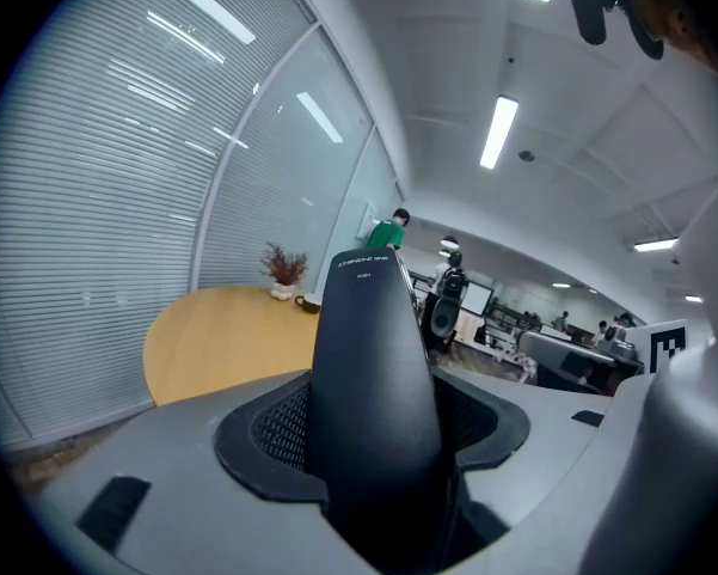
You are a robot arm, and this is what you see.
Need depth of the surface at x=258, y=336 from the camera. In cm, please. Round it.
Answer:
Approx. 53 cm.
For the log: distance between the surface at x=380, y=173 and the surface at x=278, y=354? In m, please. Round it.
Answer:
Approx. 2.20 m.
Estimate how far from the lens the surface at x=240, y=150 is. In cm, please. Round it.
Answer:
Approx. 64 cm.
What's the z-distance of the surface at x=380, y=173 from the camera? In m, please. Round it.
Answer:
Approx. 1.95 m.
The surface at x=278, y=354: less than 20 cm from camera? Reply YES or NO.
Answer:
NO.
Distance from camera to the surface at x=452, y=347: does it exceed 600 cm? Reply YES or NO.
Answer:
NO.
